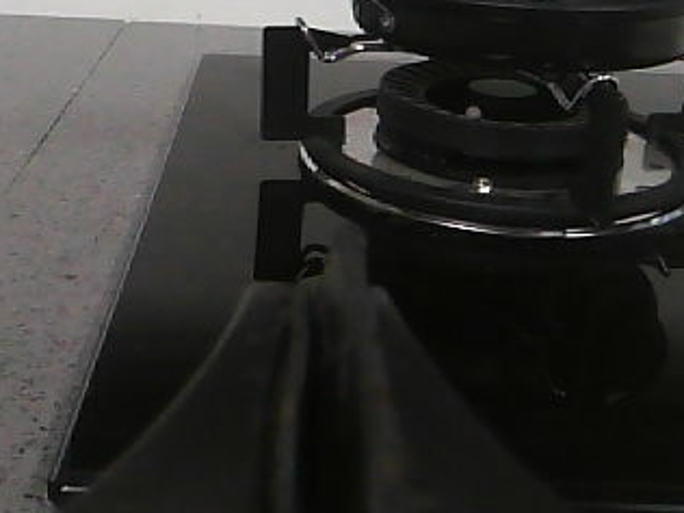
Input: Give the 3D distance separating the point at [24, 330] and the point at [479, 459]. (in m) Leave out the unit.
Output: 0.271
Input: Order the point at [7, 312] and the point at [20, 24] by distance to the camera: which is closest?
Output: point at [7, 312]
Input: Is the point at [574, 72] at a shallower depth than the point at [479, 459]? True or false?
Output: False.
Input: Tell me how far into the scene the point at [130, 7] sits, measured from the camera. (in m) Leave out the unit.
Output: 0.705
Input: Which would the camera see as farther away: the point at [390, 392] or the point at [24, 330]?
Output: point at [24, 330]
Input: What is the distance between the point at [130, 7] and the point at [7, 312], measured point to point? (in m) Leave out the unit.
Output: 0.412
